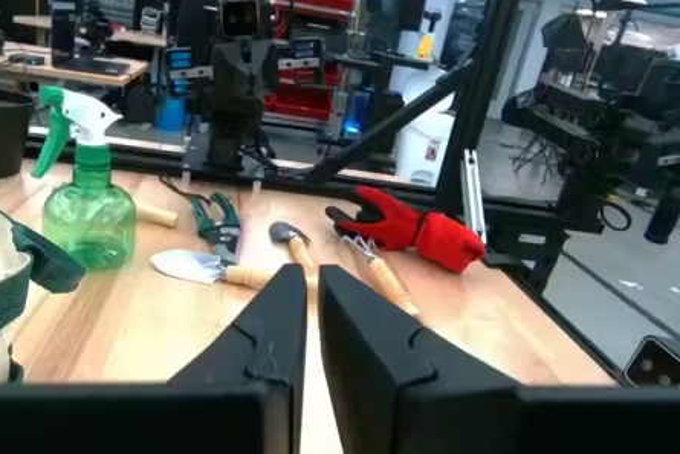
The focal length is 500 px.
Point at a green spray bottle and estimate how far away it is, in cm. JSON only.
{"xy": [89, 208], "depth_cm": 45.3}
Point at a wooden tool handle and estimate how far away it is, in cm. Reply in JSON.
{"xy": [388, 282], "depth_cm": 50.1}
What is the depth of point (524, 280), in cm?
62.5
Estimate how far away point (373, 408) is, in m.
0.068
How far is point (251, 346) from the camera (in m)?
0.069
